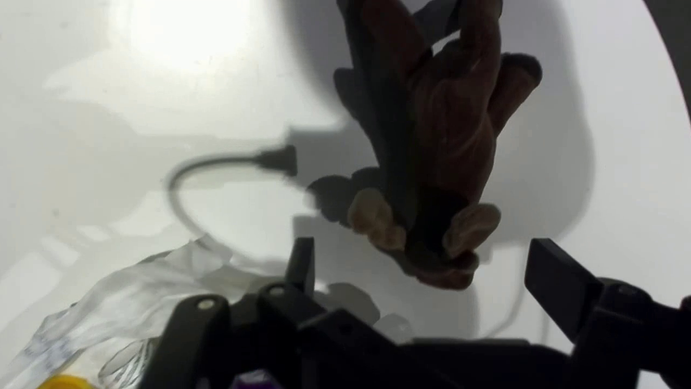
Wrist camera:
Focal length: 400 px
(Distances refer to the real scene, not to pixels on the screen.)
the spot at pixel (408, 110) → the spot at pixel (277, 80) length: 0.102 m.
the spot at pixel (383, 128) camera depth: 0.313 m.
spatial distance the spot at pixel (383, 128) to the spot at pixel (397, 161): 0.029 m.
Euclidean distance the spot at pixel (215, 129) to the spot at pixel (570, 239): 0.331 m.
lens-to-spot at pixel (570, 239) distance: 0.374 m.
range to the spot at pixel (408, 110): 0.312 m.
